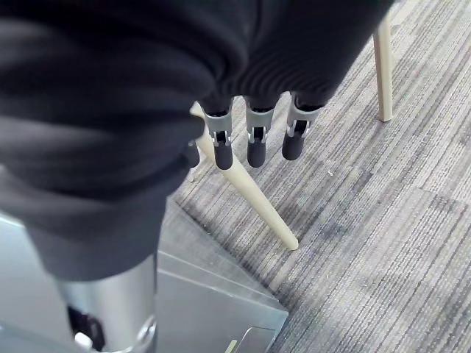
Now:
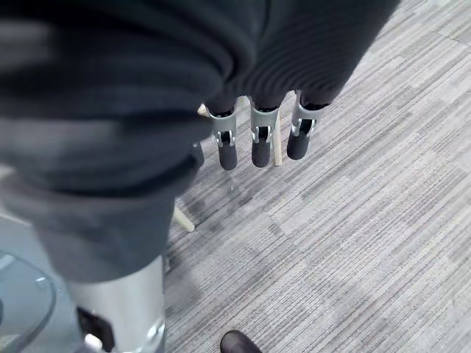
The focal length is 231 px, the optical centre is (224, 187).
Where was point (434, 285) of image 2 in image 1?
out of view
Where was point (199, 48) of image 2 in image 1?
on the gripper
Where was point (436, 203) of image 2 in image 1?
out of view
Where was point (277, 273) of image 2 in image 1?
out of view
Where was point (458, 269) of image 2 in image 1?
out of view
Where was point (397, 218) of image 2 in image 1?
out of view
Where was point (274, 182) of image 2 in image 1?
[396, 142]
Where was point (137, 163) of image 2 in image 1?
on the gripper
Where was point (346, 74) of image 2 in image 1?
on the gripper
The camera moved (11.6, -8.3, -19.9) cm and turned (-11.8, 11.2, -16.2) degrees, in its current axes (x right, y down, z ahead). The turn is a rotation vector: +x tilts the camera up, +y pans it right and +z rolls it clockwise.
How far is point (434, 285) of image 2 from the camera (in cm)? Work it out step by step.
Same point in image 1: out of view, so can't triangulate
Depth ≈ 50.5 cm
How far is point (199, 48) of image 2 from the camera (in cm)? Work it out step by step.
Same point in image 1: it moves with the camera, so can't triangulate
Depth ≈ 5.2 cm
